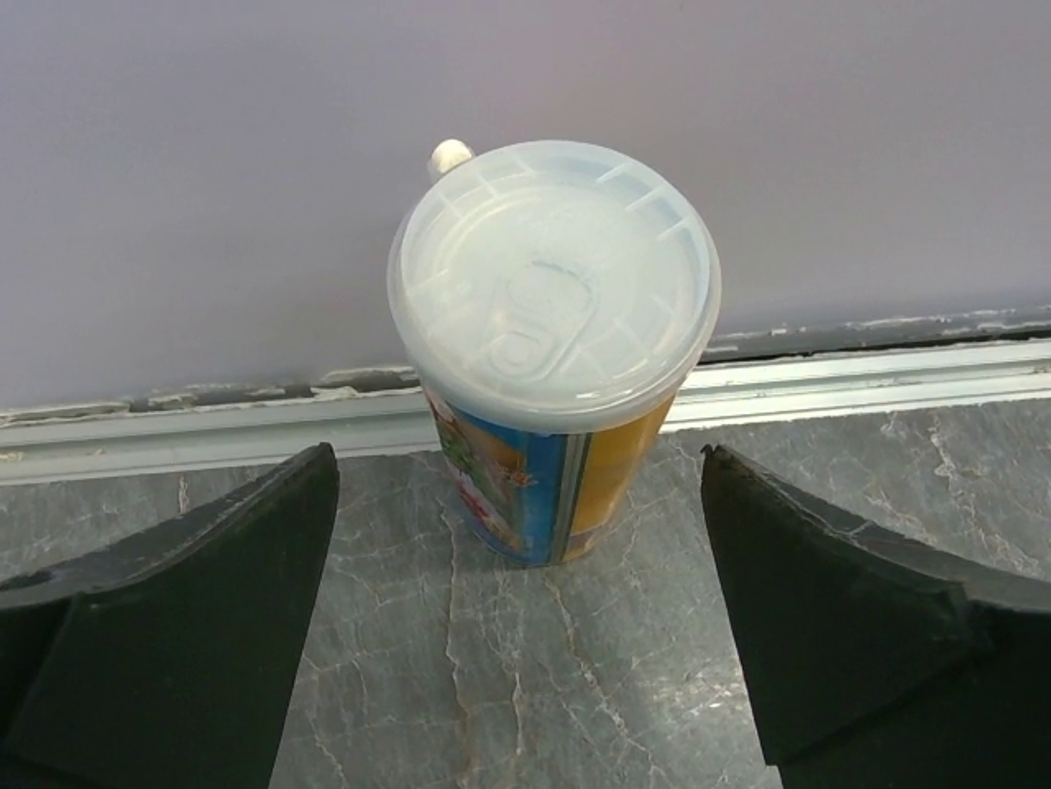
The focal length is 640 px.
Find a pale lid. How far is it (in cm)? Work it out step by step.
Position in the image: (552, 278)
Endpoints: (390, 286), (720, 286)
Size in the image = 720 - 390 = 330 px
Actual size: about 6.4 cm
Distance from the camera = focal length * actual size / size in the image = 640 * 6.4 / 330 = 12.4 cm
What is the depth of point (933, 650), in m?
0.07
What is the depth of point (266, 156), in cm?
19.6
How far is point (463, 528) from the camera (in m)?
0.25
